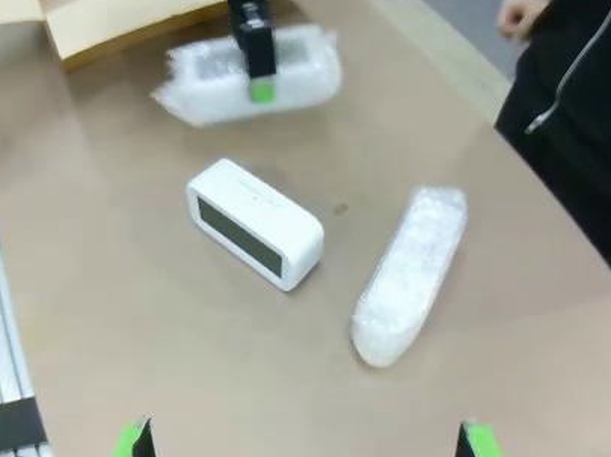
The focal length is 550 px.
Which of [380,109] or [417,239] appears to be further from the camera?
[380,109]

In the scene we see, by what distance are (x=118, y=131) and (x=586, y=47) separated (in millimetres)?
591

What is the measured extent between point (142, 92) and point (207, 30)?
150mm

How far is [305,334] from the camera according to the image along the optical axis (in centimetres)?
49.8

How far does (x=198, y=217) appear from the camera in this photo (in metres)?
0.54

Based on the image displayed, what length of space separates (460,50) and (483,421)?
6.627 feet

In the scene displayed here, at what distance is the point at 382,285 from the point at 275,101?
208 millimetres

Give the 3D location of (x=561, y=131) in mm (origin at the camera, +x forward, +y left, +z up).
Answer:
(679, -346, 136)

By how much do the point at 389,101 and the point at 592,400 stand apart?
424 mm

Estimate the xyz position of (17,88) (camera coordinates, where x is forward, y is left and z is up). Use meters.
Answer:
(0.691, 0.407, 0.209)

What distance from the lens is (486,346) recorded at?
495 millimetres

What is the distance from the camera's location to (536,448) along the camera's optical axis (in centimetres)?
43.9

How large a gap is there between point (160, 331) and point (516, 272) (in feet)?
1.20

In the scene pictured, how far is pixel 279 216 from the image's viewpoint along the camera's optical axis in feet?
1.60

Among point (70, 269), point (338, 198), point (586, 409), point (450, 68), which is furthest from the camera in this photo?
point (450, 68)

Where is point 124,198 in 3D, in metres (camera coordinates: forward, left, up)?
(0.581, 0.199, 0.036)

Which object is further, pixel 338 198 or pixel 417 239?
pixel 338 198

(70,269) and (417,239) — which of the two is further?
(70,269)

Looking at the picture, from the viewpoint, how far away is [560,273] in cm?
54.4

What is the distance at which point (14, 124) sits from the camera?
0.65 m

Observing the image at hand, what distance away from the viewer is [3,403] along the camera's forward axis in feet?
1.88

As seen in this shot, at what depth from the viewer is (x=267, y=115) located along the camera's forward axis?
0.66 metres

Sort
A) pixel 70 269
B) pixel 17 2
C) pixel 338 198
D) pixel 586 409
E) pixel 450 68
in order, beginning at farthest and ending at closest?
pixel 450 68 → pixel 17 2 → pixel 338 198 → pixel 70 269 → pixel 586 409
